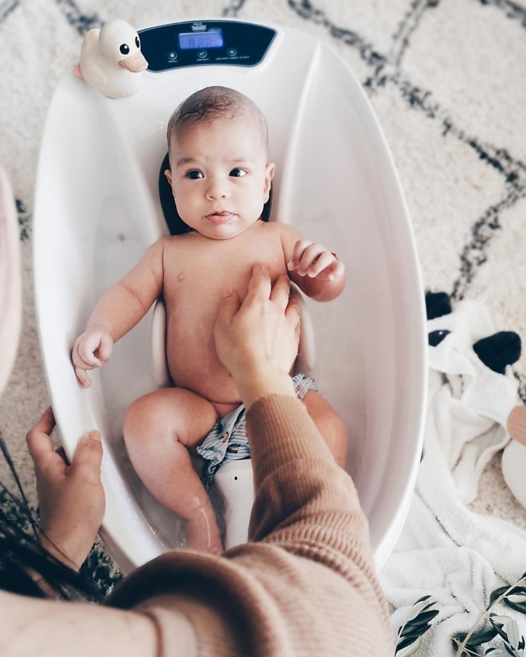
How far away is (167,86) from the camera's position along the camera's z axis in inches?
39.7

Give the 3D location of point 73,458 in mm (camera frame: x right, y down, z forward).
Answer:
(-234, 161, 749)

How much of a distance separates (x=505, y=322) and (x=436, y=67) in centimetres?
63

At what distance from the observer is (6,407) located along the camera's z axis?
1097 mm

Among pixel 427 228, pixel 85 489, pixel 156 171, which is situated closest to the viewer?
pixel 85 489

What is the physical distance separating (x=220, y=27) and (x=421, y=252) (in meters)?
0.58

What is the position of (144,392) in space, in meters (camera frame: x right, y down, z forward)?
(-0.18, 0.10, 0.94)

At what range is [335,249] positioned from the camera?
102 centimetres

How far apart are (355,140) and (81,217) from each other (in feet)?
1.50

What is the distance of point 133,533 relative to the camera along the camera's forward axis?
0.74 metres

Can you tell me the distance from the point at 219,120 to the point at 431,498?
696 millimetres

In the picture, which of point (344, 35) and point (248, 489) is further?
point (344, 35)

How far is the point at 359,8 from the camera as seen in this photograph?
143cm

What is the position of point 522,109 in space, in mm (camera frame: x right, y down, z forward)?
(587, -496, 1371)

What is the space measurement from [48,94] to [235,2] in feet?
1.60

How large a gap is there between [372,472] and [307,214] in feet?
1.51

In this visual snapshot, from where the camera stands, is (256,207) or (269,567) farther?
(256,207)

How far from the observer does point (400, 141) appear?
4.37ft

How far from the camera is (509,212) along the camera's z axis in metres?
1.29

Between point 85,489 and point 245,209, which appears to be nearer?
point 85,489

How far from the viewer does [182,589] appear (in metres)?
0.41

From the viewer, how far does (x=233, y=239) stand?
94 cm

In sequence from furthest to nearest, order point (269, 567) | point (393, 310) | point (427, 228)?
point (427, 228) > point (393, 310) > point (269, 567)
